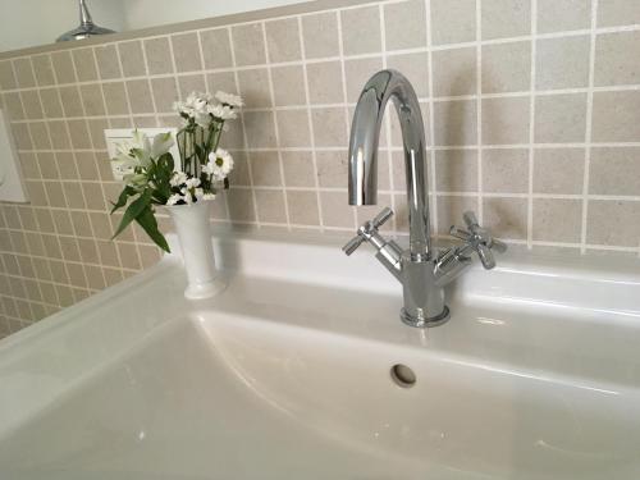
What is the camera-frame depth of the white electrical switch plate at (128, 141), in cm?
91.7
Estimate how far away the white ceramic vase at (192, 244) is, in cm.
75.0
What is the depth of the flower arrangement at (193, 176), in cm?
69.3
